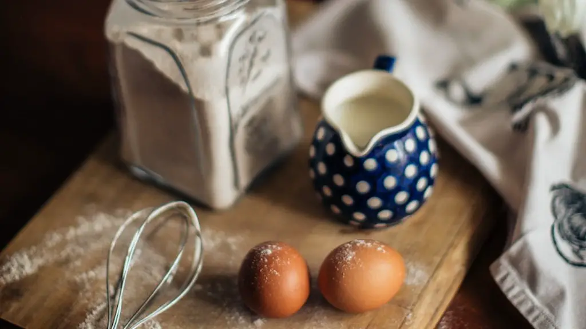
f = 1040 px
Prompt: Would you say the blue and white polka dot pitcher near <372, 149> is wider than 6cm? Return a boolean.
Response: True

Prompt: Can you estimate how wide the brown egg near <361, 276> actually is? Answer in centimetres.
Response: Approximately 4.5cm.

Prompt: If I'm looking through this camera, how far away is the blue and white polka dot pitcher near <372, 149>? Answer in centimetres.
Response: Approximately 67.5cm.

